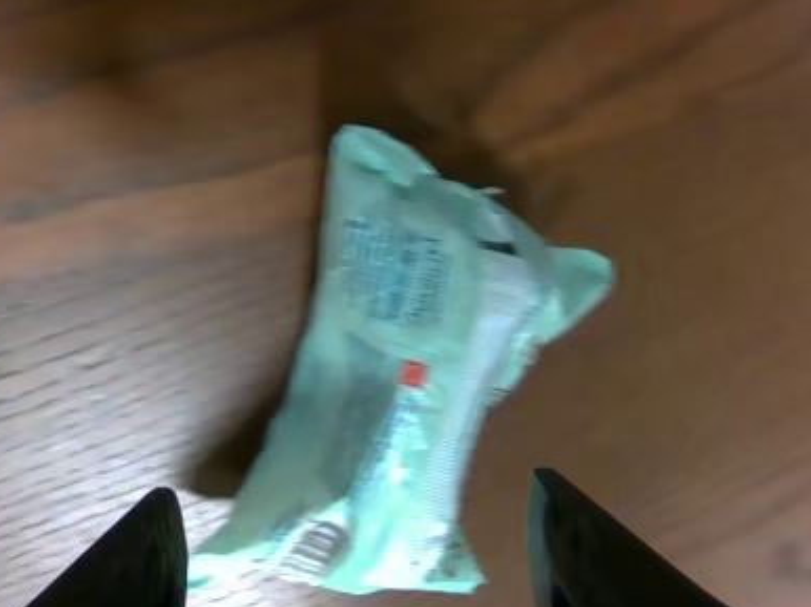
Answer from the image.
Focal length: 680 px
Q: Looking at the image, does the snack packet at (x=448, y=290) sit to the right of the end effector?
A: Yes
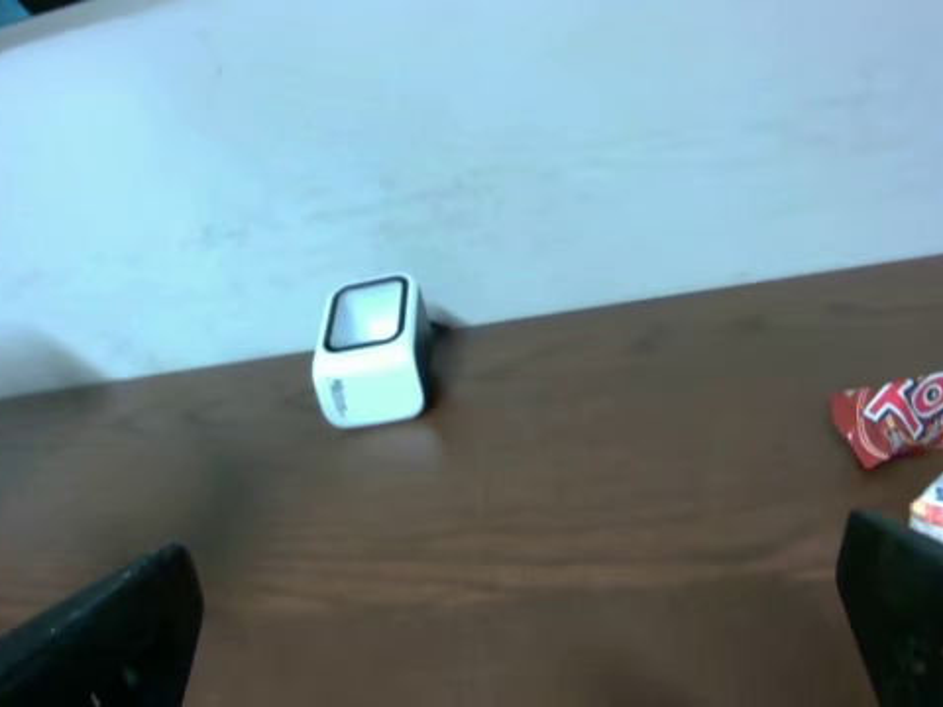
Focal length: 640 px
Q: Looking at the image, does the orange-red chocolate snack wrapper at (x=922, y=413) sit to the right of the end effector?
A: Yes
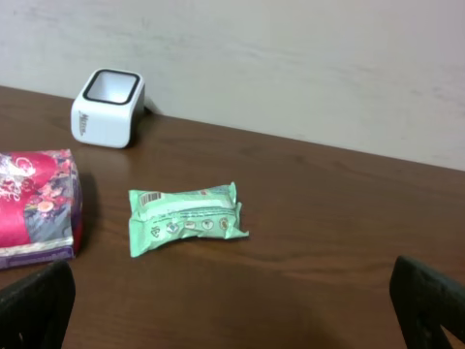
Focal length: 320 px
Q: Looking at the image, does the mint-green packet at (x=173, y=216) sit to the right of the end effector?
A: No
